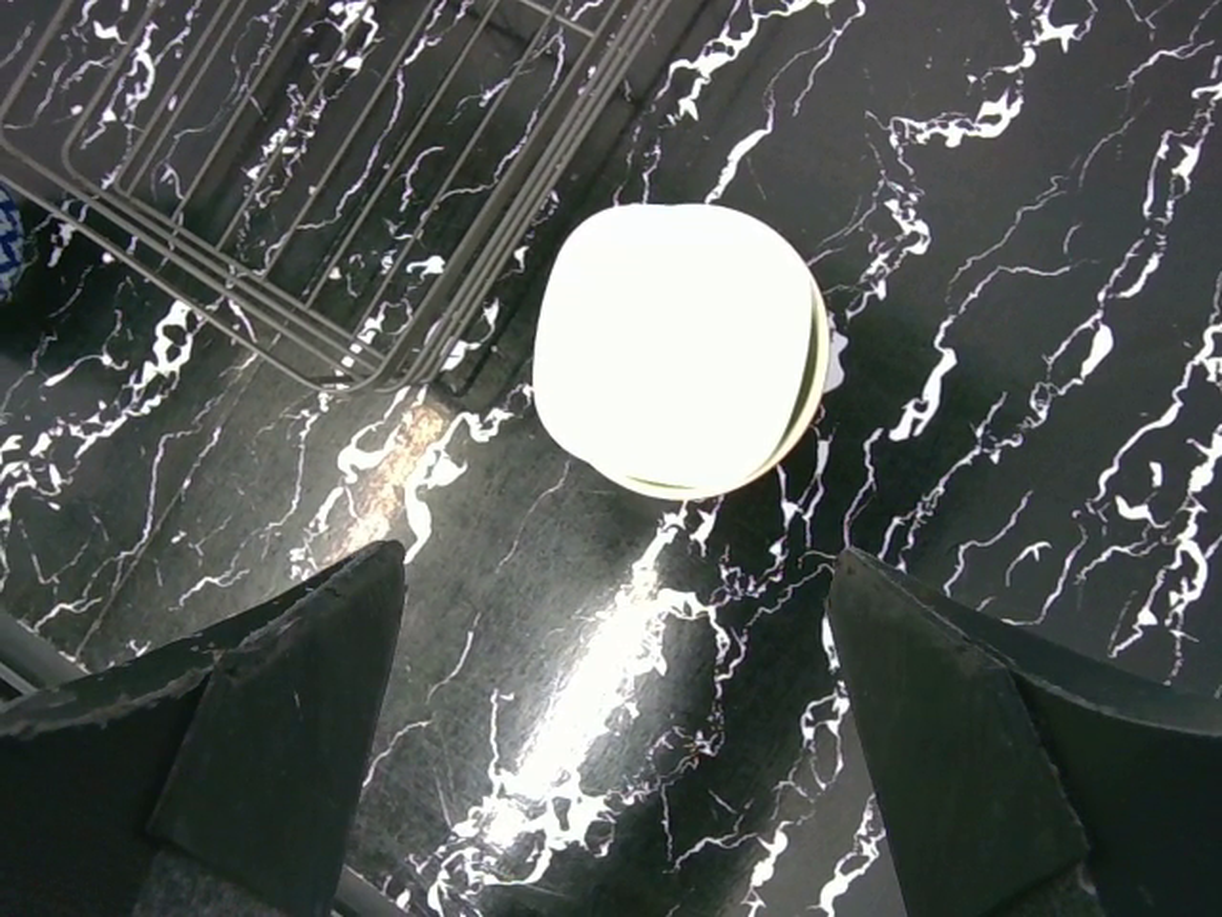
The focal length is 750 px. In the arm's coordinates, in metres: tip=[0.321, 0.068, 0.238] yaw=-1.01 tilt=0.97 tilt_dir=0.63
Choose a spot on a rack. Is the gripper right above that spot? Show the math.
Rack: pixel (325, 172)
Where the gripper would land: (660, 550)
Error right in the image: about -0.180 m
Error up in the image: about 0.204 m
Image right, in the arm's axes = (cos(yaw), sin(yaw)) = (cos(-1.01), sin(-1.01)) = (0.532, -0.847)
Image up, in the arm's axes = (-sin(yaw), cos(yaw)) = (0.847, 0.532)
Move = error right * image right + error up * image up = -0.180 * (0.532, -0.847) + 0.204 * (0.847, 0.532) = (0.077, 0.261) m
Goal = tip + move = (0.321, 0.068) + (0.077, 0.261) = (0.398, 0.329) m
Distance to move = sqrt(0.077^2 + 0.261^2) = 0.272 m
Lined up (within 0.02 m)? 0.272 >= 0.02, so no
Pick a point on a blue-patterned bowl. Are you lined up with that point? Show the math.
Blue-patterned bowl: pixel (14, 237)
Where the gripper would land: (660, 550)
Error right in the image: about -0.339 m
Error up in the image: about 0.164 m
Image right, in the arm's axes = (cos(yaw), sin(yaw)) = (cos(-1.01), sin(-1.01)) = (0.532, -0.847)
Image up, in the arm's axes = (-sin(yaw), cos(yaw)) = (0.847, 0.532)
Move = error right * image right + error up * image up = -0.339 * (0.532, -0.847) + 0.164 * (0.847, 0.532) = (-0.041, 0.374) m
Goal = tip + move = (0.321, 0.068) + (-0.041, 0.374) = (0.280, 0.442) m
Distance to move = sqrt((-0.041)^2 + 0.374^2) = 0.376 m
Lined up (within 0.02 m)? 0.376 >= 0.02, so no
